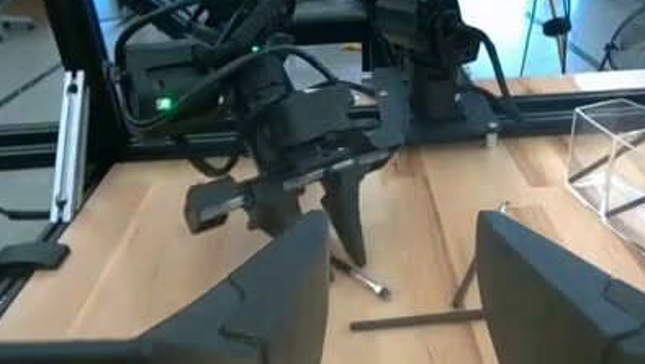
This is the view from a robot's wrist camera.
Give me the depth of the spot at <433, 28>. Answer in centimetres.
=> 51.3
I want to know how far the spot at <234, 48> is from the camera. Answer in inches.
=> 15.4
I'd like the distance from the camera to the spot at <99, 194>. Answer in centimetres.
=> 54.6
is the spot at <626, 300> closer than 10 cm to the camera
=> yes
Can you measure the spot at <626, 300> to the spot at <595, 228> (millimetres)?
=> 408
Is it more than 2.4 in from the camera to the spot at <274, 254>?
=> yes
